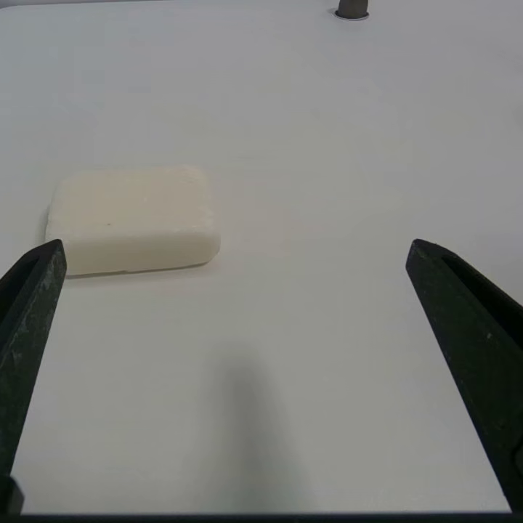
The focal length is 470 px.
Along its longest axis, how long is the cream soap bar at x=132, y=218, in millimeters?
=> 84
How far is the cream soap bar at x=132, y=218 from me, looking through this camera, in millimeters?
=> 230
